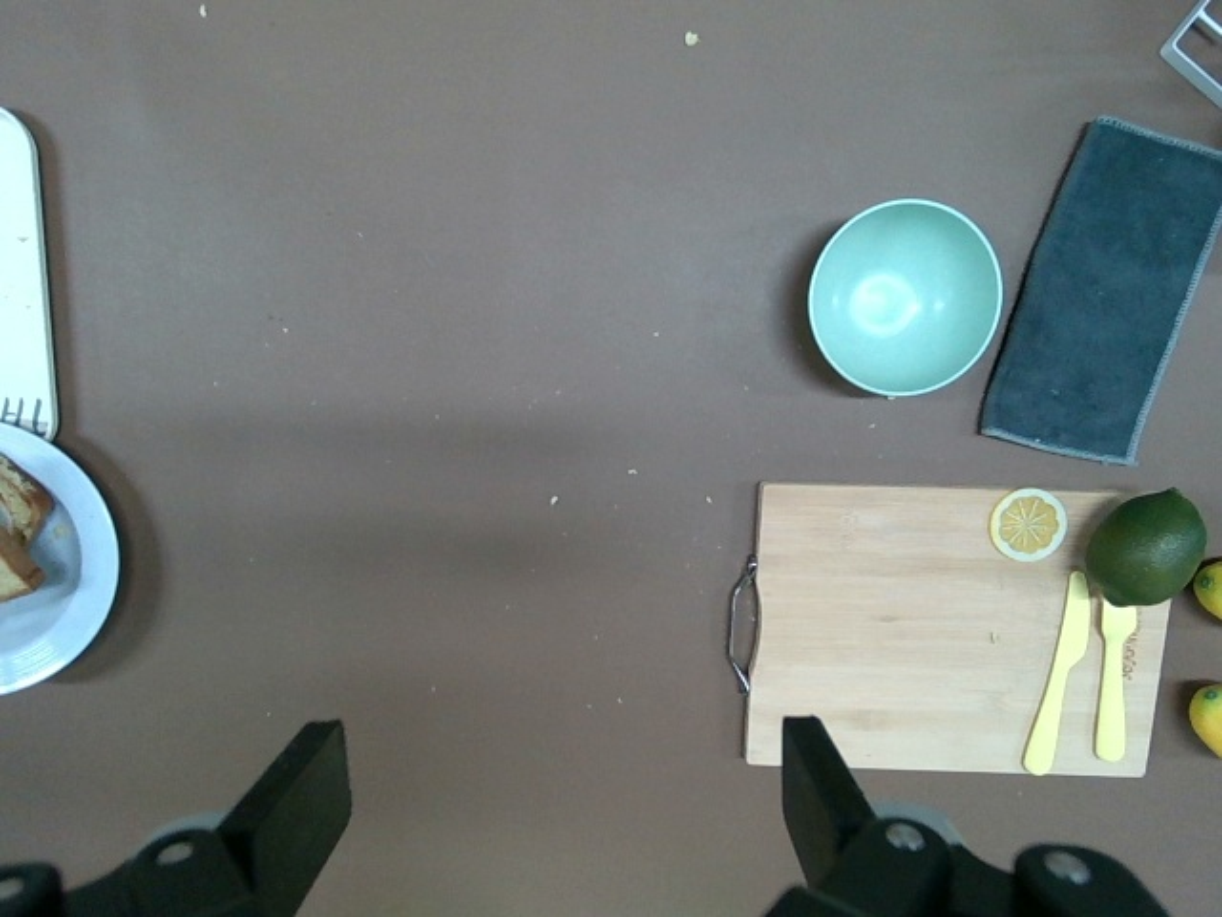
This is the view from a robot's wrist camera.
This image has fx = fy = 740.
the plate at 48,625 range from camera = 595 mm
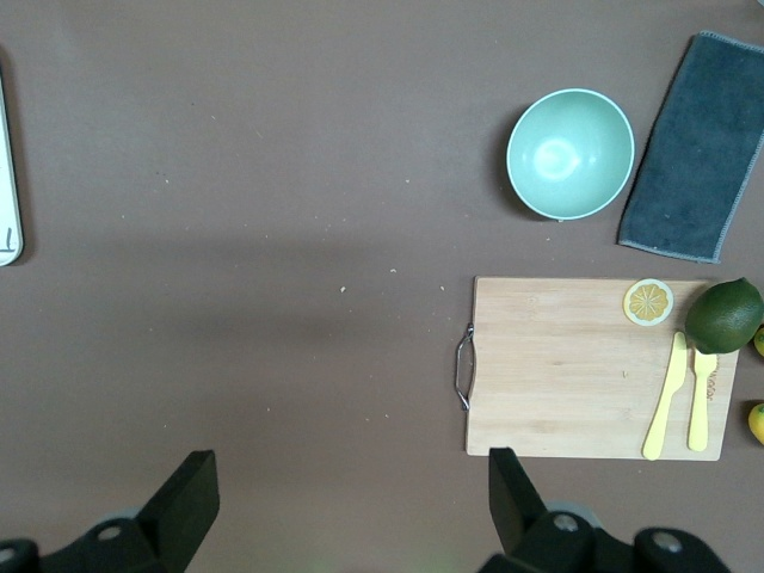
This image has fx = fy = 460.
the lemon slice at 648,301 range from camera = 552 mm
